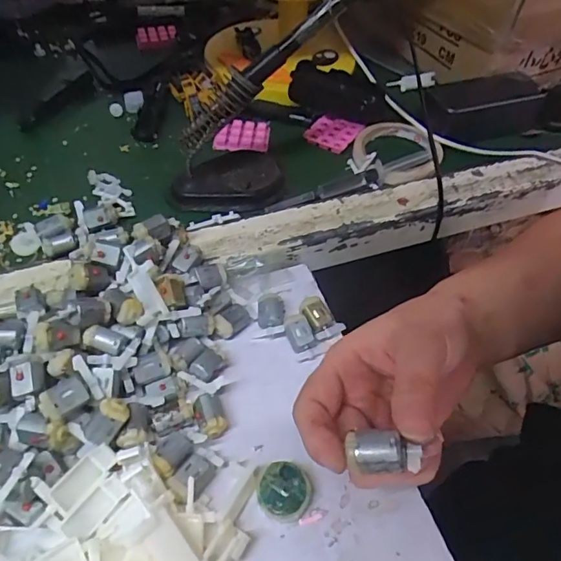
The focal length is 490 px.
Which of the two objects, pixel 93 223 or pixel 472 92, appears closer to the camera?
pixel 93 223

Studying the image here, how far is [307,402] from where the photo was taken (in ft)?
0.815

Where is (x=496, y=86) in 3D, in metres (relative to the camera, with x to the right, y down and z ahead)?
(0.258, -0.232, 0.587)

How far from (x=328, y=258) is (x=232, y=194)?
0.111 m

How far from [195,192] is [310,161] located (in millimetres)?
133

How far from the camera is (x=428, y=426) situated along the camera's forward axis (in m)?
0.223

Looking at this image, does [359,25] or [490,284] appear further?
[359,25]

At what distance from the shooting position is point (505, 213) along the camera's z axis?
0.520 metres

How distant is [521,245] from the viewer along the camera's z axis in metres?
0.378

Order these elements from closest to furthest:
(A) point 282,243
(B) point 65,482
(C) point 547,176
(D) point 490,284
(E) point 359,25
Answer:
(B) point 65,482 → (D) point 490,284 → (A) point 282,243 → (C) point 547,176 → (E) point 359,25

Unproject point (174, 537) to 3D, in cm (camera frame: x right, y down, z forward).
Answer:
(-5.8, 14.0, 26.8)

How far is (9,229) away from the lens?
44.6 centimetres

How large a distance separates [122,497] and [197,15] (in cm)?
74.0

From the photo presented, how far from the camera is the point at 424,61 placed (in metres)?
0.621

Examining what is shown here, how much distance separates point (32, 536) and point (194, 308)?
17.0 cm

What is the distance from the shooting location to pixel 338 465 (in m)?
0.219

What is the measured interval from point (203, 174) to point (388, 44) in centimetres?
31.7

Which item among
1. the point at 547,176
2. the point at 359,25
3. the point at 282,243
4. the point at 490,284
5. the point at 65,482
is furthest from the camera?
the point at 359,25

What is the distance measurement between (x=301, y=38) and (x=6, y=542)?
0.403 meters

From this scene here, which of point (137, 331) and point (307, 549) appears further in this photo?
point (137, 331)

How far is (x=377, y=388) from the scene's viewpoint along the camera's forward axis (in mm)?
277

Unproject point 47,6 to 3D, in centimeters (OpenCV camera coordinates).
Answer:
(-33.0, -38.7, 69.5)

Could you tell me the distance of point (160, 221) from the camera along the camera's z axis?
0.399 m
